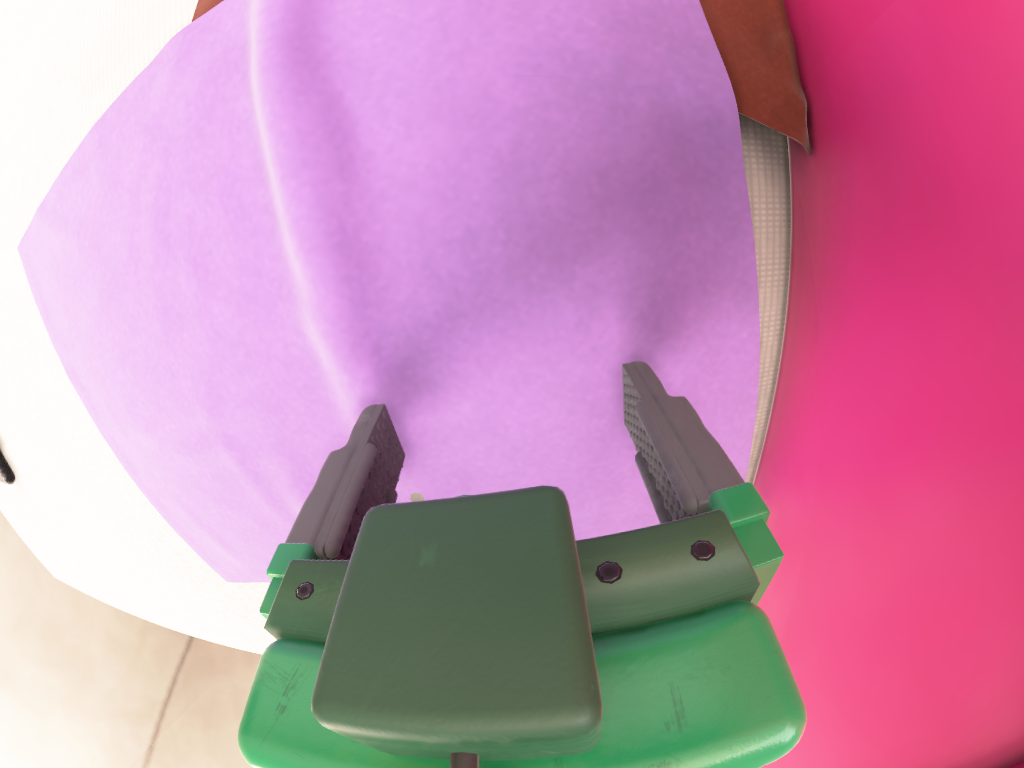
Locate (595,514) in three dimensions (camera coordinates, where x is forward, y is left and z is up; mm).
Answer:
(219, -49, -77)

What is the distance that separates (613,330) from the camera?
0.535 feet

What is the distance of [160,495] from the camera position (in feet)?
0.707

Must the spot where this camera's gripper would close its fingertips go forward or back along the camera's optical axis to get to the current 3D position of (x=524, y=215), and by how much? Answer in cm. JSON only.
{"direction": "back", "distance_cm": 1.9}

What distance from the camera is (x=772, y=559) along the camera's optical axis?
0.064m

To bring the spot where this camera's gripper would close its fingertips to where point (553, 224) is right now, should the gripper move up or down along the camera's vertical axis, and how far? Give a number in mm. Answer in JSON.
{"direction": "up", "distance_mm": 72}

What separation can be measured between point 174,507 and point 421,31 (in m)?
0.349

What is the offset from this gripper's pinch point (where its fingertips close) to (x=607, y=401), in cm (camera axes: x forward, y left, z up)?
(2.3, -4.7, 0.4)

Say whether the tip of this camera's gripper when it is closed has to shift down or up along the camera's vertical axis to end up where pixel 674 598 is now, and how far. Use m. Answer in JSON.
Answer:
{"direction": "down", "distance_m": 0.024}

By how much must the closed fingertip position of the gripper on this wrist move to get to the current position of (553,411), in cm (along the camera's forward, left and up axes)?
(2.5, -2.2, -0.1)

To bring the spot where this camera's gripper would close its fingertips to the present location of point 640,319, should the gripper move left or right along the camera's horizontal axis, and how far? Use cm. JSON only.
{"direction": "right", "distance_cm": 5.7}

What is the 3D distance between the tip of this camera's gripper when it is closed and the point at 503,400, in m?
0.021

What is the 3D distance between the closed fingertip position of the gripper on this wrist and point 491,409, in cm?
2.4

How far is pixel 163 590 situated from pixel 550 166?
596 millimetres

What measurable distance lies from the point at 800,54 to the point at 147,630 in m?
3.224

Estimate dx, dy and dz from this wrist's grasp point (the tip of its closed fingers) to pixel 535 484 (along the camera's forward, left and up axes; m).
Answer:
(0.047, -0.015, -0.042)

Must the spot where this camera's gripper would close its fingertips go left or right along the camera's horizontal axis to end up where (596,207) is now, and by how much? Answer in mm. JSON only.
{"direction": "right", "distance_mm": 34}

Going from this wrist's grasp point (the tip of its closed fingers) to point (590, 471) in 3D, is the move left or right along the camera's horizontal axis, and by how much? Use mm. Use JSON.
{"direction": "right", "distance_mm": 44}

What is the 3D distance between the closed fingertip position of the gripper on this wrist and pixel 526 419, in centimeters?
2.8

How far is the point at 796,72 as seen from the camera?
0.090 m
